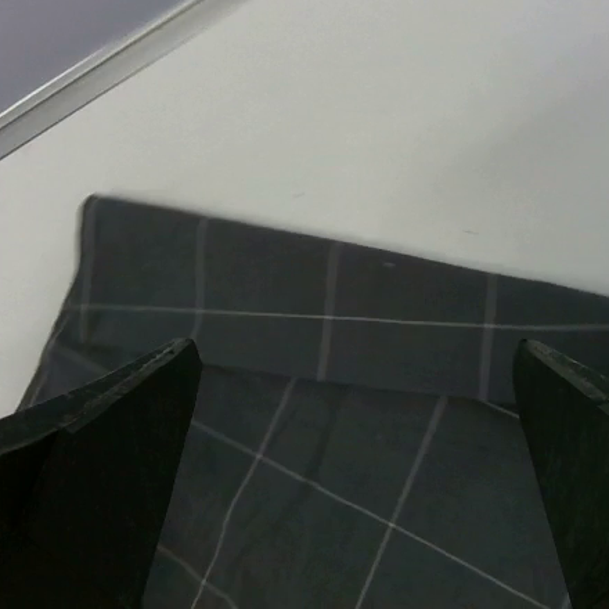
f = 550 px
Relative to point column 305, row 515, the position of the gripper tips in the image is higher.
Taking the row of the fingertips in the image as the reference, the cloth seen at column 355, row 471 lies below it.
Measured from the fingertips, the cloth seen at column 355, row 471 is 8 inches away.
